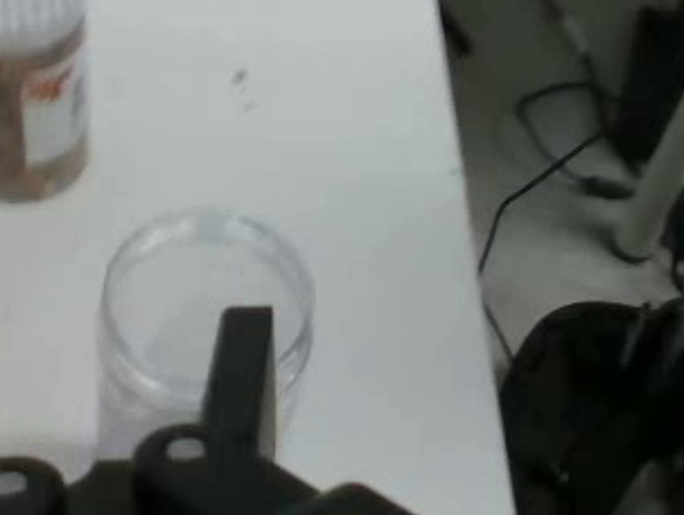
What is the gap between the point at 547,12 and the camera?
149.1 cm

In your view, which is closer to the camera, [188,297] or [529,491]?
[188,297]

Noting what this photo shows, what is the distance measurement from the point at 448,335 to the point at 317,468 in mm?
90

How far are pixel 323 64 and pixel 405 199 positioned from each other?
0.09 meters

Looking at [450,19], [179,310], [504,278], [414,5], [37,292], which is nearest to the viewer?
[179,310]

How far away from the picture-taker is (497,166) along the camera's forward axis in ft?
4.48

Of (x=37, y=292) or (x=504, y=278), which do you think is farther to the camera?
(x=504, y=278)

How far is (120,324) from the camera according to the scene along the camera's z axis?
0.40 meters

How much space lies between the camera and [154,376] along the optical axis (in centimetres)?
38.7

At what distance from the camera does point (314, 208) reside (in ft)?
2.11

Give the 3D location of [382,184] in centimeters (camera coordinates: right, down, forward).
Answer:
(2.0, -3.5, 65.6)

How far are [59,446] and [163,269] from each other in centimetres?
17.7

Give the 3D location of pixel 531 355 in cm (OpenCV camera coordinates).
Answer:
(15.0, 7.8, 108.4)

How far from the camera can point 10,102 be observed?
559 mm

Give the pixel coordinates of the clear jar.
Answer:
[206,330]

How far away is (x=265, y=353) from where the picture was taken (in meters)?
0.17

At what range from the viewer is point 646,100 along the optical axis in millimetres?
1402

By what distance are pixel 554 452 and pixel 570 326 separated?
4.36 inches
